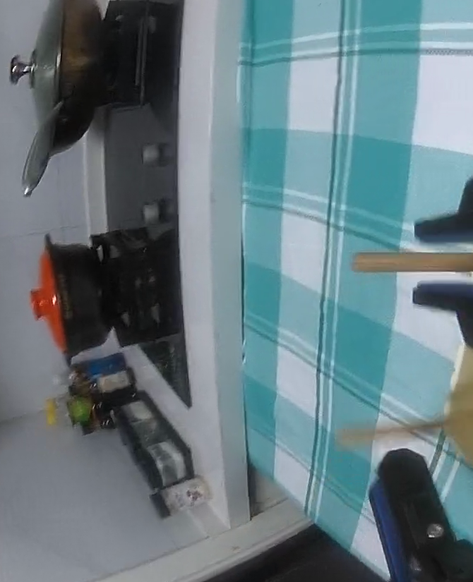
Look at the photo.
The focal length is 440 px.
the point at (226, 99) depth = 48.6 centimeters
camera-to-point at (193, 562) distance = 67.4 centimeters
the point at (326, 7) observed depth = 35.7 centimeters
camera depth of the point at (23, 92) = 82.8 centimeters
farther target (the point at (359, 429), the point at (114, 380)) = the point at (114, 380)
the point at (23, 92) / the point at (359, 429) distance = 94.3 centimeters
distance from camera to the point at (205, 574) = 66.4 centimeters
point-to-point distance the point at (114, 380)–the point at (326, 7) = 93.3 centimeters
